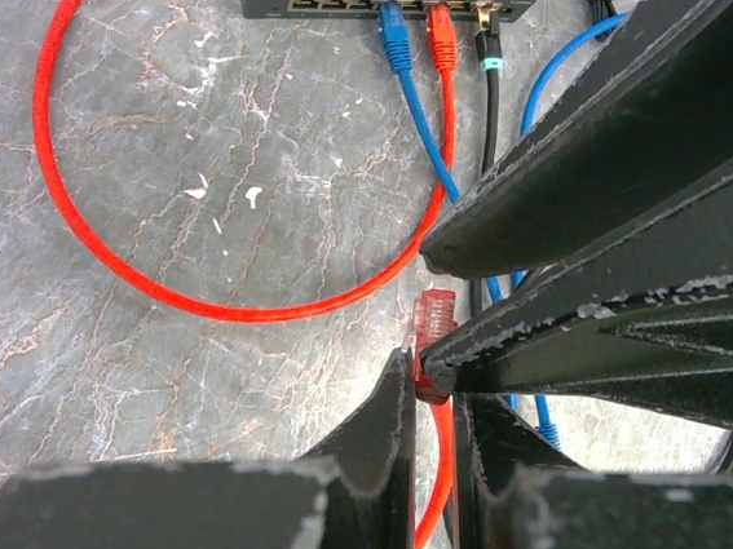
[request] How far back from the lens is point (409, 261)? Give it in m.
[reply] 0.300
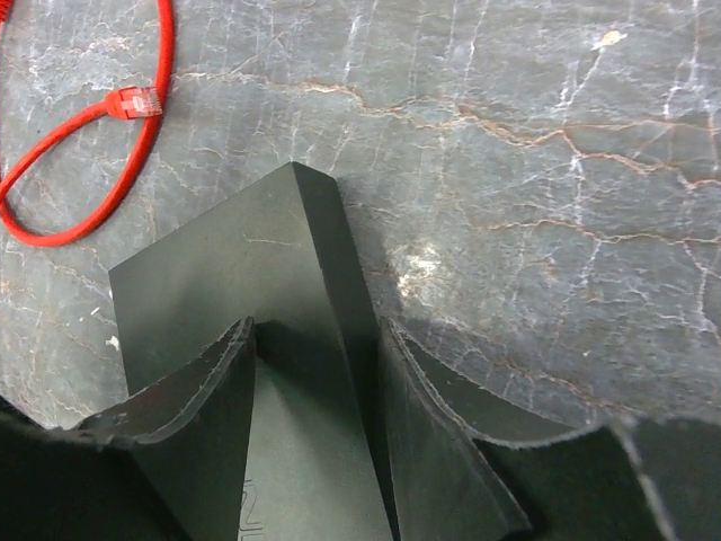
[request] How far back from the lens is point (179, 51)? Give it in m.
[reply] 0.215
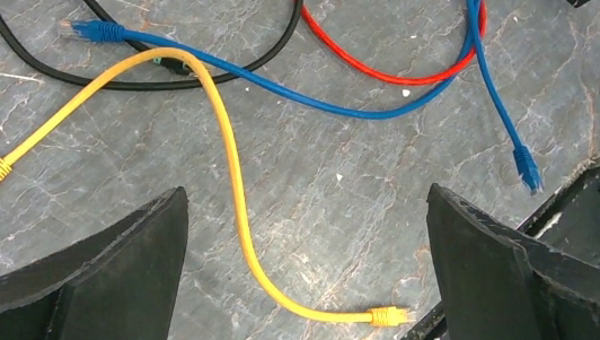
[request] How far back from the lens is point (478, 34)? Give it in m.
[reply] 0.430
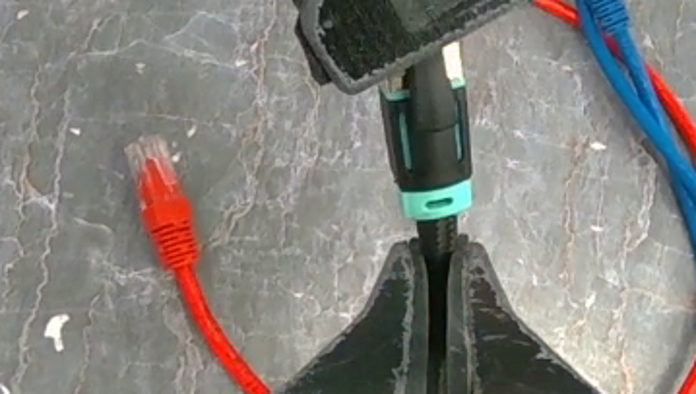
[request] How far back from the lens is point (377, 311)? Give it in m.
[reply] 0.109
